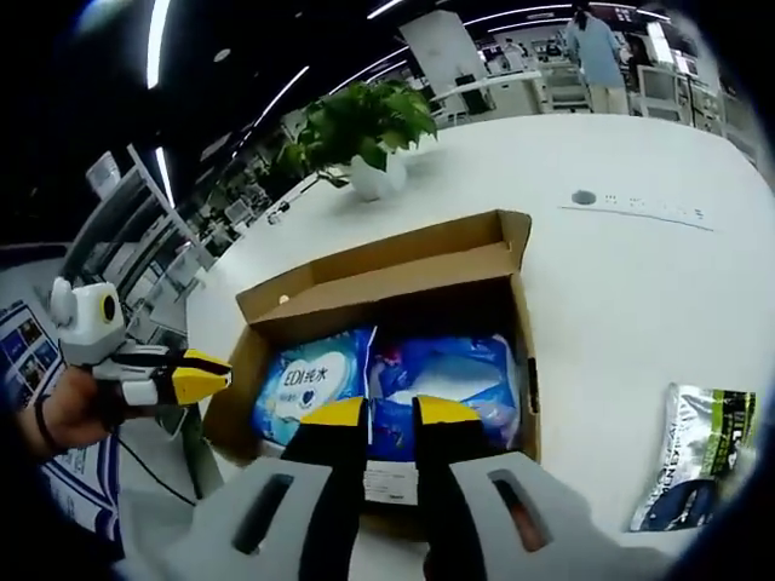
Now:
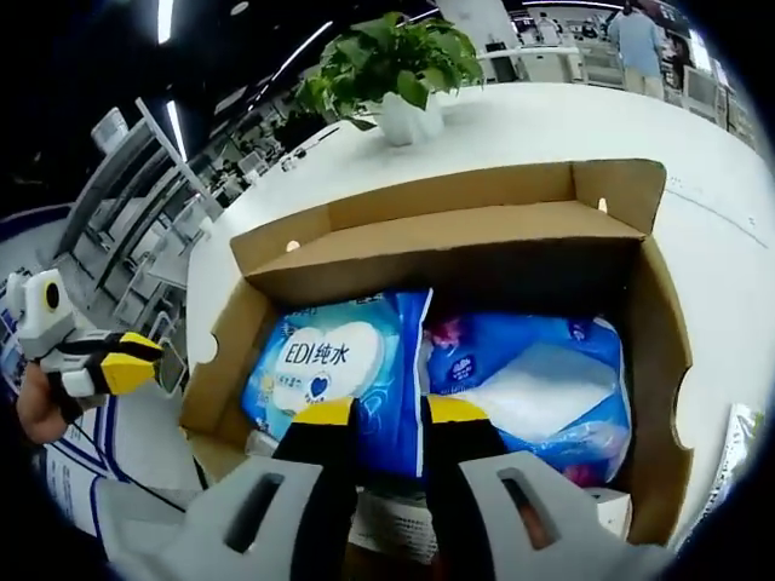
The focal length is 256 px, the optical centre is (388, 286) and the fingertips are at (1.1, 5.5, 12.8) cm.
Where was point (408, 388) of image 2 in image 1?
[361, 393]
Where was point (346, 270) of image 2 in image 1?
[324, 316]
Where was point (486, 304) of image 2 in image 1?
[416, 332]
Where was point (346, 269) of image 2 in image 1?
[324, 315]
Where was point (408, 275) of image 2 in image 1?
[363, 317]
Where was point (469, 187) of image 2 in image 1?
[411, 244]
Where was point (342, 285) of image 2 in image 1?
[320, 327]
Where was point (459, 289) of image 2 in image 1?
[399, 324]
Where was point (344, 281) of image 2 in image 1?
[322, 324]
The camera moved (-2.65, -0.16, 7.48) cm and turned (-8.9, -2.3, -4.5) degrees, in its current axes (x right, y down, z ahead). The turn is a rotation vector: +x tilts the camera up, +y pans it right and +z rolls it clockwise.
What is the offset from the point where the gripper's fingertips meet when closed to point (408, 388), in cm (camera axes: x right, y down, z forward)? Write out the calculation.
In image 1: (361, 393)
Lens distortion: too large to triangulate
Depth ≈ 11.8 cm
Right of the camera ≈ 1.0 cm
Down from the camera ≈ 5.0 cm
From the fingertips = (right, down, depth) − fingertips = (1.0, 5.0, 11.8) − (1.1, 5.5, 12.8) = (-0.1, -0.5, -1.0) cm
Is that point where the fingertips would close? yes
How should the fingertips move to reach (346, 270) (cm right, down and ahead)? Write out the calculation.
In image 1: (324, 316)
Lens distortion: too large to triangulate
Depth ≈ 15.5 cm
Right of the camera = (x − centre x) × depth ÷ focal length = (346 − 388) × 15.5 ÷ 256 = -2.5 cm
Down from the camera = (y − centre y) × depth ÷ focal length = (270 − 286) × 15.5 ÷ 256 = -1.0 cm
From the fingertips = (right, down, depth) − fingertips = (-2.5, -1.0, 15.5) − (1.1, 5.5, 12.8) = (-3.6, -6.5, 2.7) cm
Is that point where the fingertips would close? no
